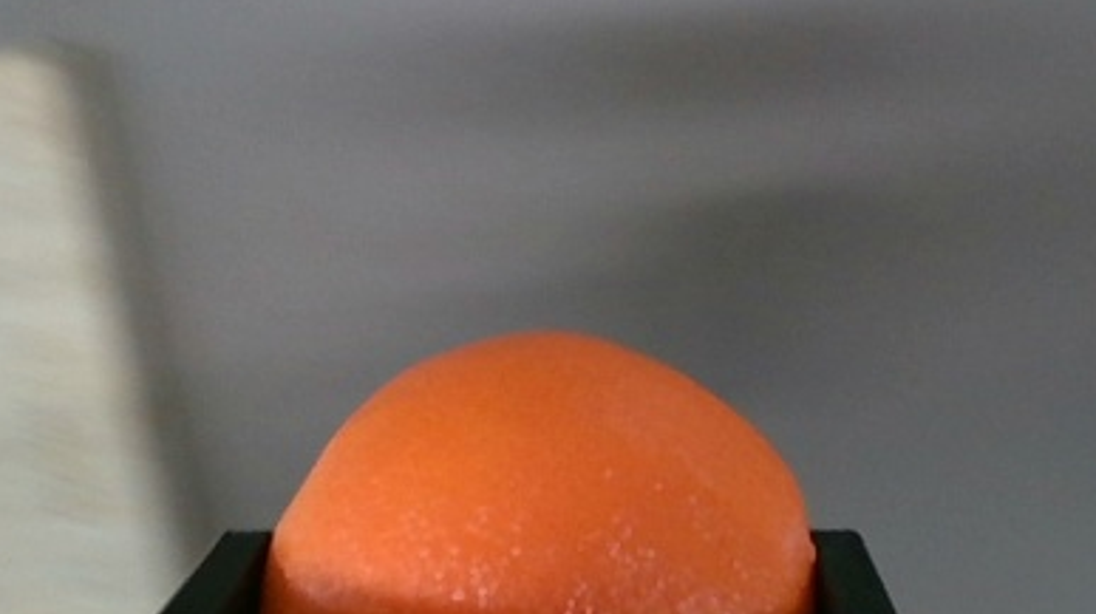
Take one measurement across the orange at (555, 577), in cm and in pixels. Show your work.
True size ≈ 6.8 cm
Opposite edges: (270, 577), (811, 577)
Apparent size = 811 − 270 = 541 px
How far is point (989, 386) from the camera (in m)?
0.348
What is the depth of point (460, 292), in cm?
34.4
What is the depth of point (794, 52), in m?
0.321
